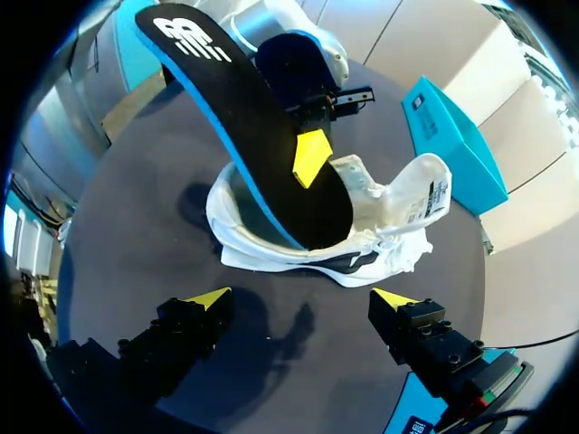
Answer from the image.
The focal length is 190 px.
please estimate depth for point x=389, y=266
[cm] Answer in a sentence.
The camera sees point x=389, y=266 at a depth of 21.1 cm.
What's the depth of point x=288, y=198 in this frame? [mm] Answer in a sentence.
The camera is separated from point x=288, y=198 by 115 mm.
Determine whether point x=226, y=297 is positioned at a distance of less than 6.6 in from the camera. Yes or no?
Yes
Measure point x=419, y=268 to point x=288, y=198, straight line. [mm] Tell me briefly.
Straight-line distance, point x=419, y=268 to point x=288, y=198: 287 mm.
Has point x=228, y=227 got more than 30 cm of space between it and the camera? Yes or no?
No
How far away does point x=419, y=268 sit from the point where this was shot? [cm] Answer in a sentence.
The depth of point x=419, y=268 is 28.2 cm.
